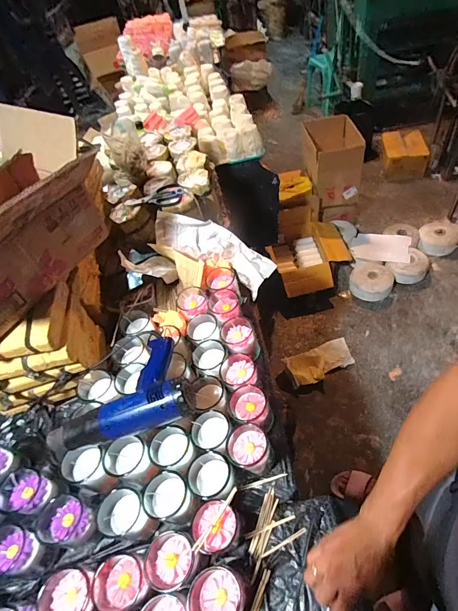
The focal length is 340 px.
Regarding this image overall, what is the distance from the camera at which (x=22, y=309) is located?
66.1 centimetres

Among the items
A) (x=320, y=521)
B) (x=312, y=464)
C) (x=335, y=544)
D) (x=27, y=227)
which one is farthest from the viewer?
(x=312, y=464)

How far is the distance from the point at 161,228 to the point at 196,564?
2.231ft

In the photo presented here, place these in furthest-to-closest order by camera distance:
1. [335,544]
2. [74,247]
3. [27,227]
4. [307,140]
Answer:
1. [307,140]
2. [74,247]
3. [27,227]
4. [335,544]

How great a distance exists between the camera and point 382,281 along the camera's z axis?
1.540m

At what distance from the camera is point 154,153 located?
1.098 meters

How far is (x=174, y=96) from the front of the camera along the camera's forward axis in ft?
5.149

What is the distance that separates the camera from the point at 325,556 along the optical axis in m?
0.415

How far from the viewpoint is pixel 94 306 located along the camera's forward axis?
2.778 feet

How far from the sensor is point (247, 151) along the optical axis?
4.222ft

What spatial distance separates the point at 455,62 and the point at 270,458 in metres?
2.214

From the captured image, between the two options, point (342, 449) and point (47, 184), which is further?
point (342, 449)

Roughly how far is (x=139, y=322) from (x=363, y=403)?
0.971m

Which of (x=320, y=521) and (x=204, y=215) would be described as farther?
(x=204, y=215)

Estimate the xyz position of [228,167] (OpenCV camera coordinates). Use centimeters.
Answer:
(1.5, -50.8, 129.4)

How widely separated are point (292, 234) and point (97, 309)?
1.220 metres

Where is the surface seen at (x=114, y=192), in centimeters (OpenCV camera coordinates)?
(-29.9, -30.7, 100.3)

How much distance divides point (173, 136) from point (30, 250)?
0.654 meters

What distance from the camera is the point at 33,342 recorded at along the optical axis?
25.49 inches

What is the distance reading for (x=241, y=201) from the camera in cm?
142.0

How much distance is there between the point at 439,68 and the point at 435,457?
2195 millimetres

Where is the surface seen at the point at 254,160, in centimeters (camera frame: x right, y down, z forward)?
(11.1, -54.9, 131.0)

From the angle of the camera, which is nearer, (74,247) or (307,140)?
(74,247)
